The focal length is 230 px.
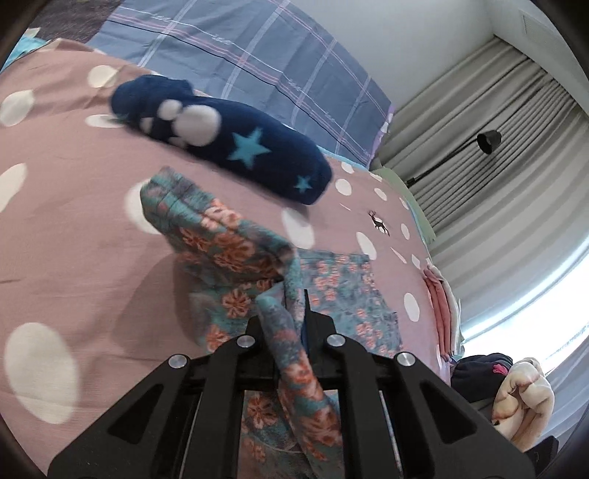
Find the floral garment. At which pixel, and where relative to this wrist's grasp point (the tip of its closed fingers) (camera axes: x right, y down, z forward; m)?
(346,291), offset (0.081, 0.042, 0.193)

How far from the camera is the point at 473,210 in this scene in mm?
1023

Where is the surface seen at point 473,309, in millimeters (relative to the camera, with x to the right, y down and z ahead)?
(1088, 416, 985)

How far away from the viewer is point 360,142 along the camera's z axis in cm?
114.1

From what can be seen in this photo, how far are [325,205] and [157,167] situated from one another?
12.79 inches

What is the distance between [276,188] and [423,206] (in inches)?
48.84

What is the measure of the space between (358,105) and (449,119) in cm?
71.2

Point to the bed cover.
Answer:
(74, 206)

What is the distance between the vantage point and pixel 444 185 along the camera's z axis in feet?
3.717

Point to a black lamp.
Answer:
[488,142]

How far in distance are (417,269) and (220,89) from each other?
2.941 ft

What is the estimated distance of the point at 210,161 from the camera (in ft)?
0.945

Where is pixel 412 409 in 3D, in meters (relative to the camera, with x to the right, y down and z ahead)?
(0.033, 0.047, 0.042)

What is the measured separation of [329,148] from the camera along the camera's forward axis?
1.012m

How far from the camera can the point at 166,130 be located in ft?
0.804

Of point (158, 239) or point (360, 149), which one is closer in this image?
point (158, 239)

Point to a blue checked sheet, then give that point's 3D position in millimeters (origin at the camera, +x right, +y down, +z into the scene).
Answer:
(258, 63), at (-124, -640, 633)

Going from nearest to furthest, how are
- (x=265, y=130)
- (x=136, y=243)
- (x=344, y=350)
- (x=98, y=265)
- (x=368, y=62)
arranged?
(x=344, y=350)
(x=98, y=265)
(x=136, y=243)
(x=265, y=130)
(x=368, y=62)

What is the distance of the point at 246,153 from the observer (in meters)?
0.284

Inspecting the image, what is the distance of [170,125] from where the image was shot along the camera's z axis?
0.787ft

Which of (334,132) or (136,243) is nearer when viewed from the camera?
(136,243)
